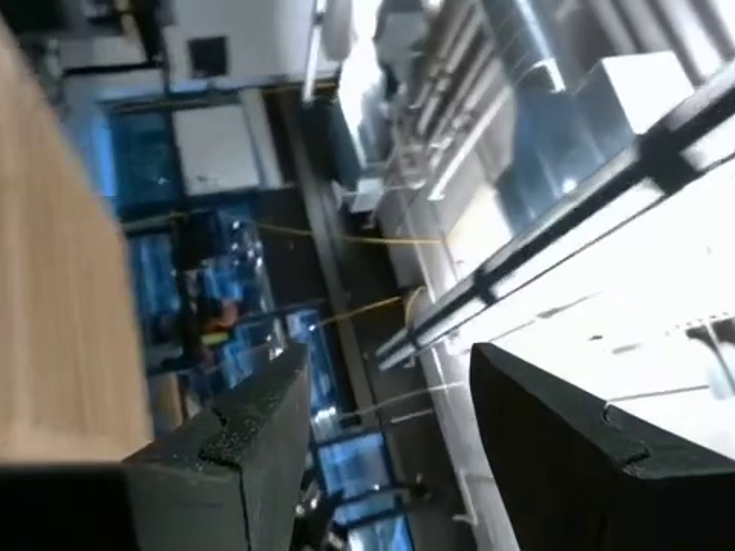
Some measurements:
Query: what is distance of point <92, 193> to the camera
Result: 0.48 m
Query: In terms of distance to the camera, which is greater: point <329, 118> or point <403, 57>?
Result: Point <329, 118>
Query: How much deeper does point <542, 257> sit in the image than point <160, 386>?
Result: 0.71 m
Query: does point <493, 228> sit further than 7 m away from the lens
Yes or no?
Result: No
Query: the depth at point <578, 130>?
Result: 2.76 m
